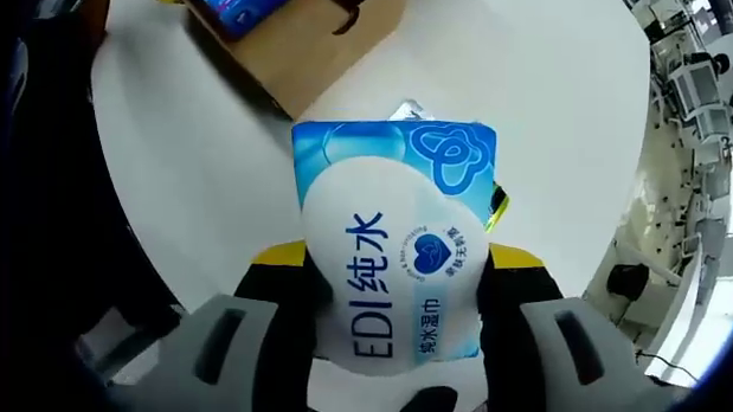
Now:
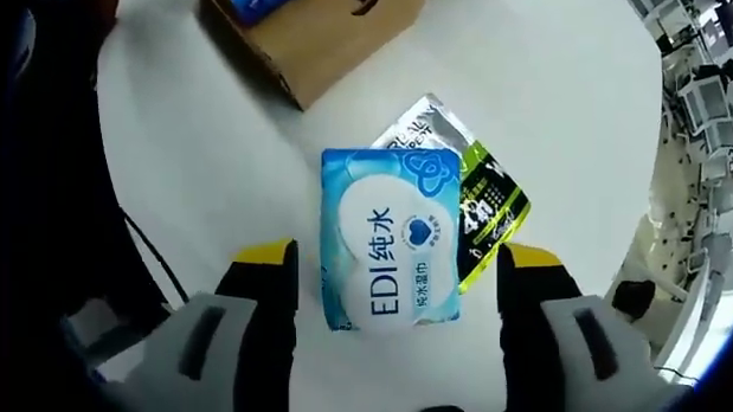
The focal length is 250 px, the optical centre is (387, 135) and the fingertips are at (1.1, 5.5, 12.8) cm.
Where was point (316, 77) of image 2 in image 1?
[301, 90]
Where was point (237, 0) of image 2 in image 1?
[225, 16]
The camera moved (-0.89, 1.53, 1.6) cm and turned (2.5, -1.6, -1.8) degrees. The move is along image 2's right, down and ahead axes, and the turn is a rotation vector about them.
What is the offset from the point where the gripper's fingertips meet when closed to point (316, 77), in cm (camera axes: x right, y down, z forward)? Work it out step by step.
Match in image 1: (301, 90)
Lens distortion: small
With the camera's turn undone = (301, 90) rotated by (-2.5, 1.6, 1.8) degrees = (311, 99)
Shift in y = 99 - 77 = 22 px
Pixels from centre = 99 - 135 = -36 px
Depth = (focal length · move down - pixels from centre · move ahead) / shift = (250 · 1.53 - (-36) · 1.6) / 22 = (382.5 - (-57.6)) / 22 = 440.1 / 22 = 20.0 cm
Right of the camera ≈ -5.9 cm
Down from the camera ≈ -4.8 cm
Offset = (right, down, depth) - fingertips = (-5.9, -4.8, 20.0) - (1.1, 5.5, 12.8) = (-7.0, -10.3, 7.2) cm
Would the fingertips close on that exact spot? no
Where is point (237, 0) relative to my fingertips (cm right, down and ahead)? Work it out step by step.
Match in image 1: (225, 16)
Lens distortion: too large to triangulate
Depth ≈ 19.1 cm
Right of the camera ≈ -15.1 cm
Down from the camera ≈ -13.6 cm
Offset = (right, down, depth) - fingertips = (-15.1, -13.6, 19.1) - (1.1, 5.5, 12.8) = (-16.2, -19.1, 6.3) cm
Would the fingertips close on that exact spot? no
